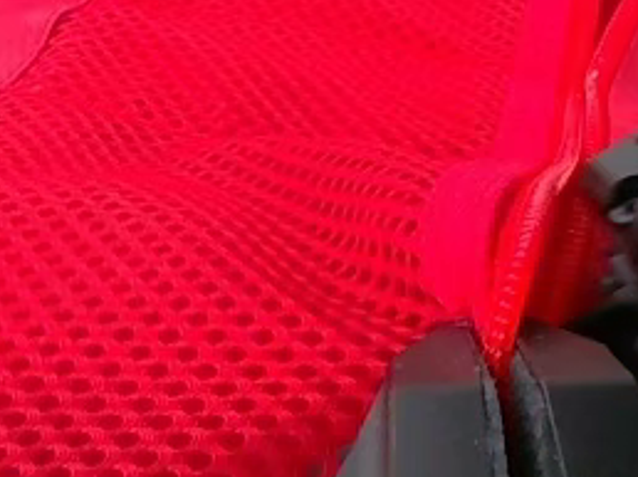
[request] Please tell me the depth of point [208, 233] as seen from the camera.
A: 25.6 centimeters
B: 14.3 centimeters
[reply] B
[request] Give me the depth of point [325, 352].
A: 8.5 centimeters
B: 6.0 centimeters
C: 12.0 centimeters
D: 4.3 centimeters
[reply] C
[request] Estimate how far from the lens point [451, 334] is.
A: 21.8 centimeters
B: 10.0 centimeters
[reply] B
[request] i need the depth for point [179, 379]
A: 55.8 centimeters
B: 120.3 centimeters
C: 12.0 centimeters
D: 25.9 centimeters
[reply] C
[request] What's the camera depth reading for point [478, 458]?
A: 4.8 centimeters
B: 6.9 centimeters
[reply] B
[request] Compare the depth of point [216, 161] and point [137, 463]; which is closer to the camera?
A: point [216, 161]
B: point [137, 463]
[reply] B
